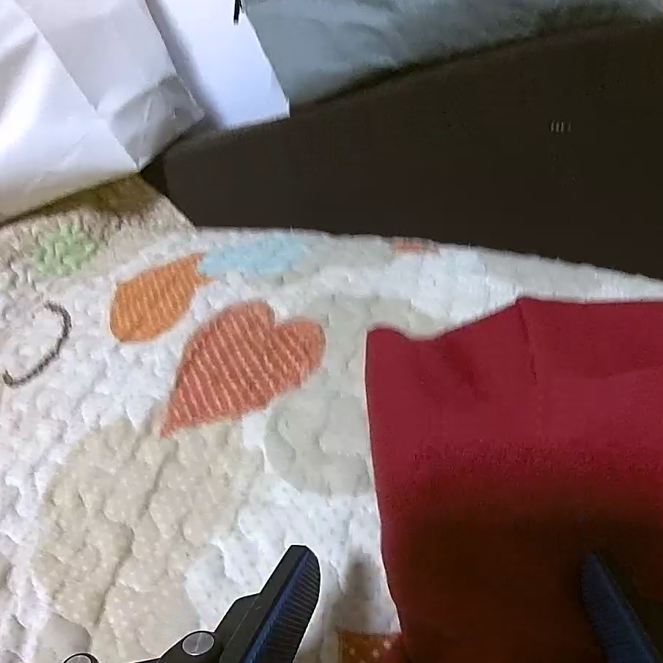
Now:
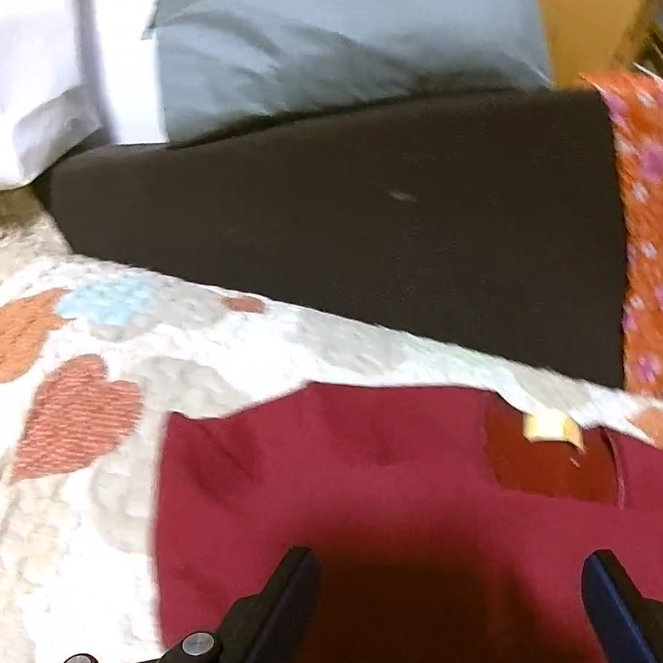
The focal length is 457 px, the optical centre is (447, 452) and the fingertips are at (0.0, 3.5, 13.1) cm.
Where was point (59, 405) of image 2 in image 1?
[218, 353]
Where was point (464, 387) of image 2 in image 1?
out of view
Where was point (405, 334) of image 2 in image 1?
[588, 265]
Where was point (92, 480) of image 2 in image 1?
[271, 421]
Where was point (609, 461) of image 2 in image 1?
out of view
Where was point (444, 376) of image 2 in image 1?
[650, 295]
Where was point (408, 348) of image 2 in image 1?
[599, 275]
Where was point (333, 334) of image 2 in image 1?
[517, 265]
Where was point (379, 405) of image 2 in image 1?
[594, 321]
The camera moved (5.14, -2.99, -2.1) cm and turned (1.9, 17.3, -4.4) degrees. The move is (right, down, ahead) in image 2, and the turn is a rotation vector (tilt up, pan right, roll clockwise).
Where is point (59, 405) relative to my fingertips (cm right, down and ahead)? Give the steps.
In image 1: (218, 353)
Lens distortion: large, but it has little effect on this depth
Without the rotation = (218, 353) rotated by (-1.9, -17.3, 4.4) degrees = (21, 320)
Parallax in y = 320 - 405 = -85 px
Pixels from centre = 320 - 452 = -132 px
Depth = (focal length * move down - pixels from centre * move ahead) / parallax = (457 * (-2.99) - (-132) * (-2.1)) / (-85) = (-1366.43 - 277.2) / (-85) = -1643.63 / (-85) = 19.3 cm
Right of the camera ≈ -22.7 cm
Down from the camera ≈ -2.7 cm
From the fingertips = (right, down, depth) - fingertips = (-22.7, -2.7, 19.3) - (0.0, 3.5, 13.1) = (-22.7, -6.2, 6.2) cm
Between the fingers? no
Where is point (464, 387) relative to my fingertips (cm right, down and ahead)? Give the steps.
In image 1: out of view, so can't triangulate
Depth ≈ 27.8 cm
Right of the camera = (x - centre x) * depth / focal length = (464 - 447) * 27.8 / 457 = 1.0 cm
Down from the camera = (y - centre y) * depth / focal length = (387 - 452) * 27.8 / 457 = -4.0 cm
From the fingertips = (right, down, depth) - fingertips = (1.0, -4.0, 27.8) - (0.0, 3.5, 13.1) = (1.0, -7.5, 14.7) cm
Between the fingers? no
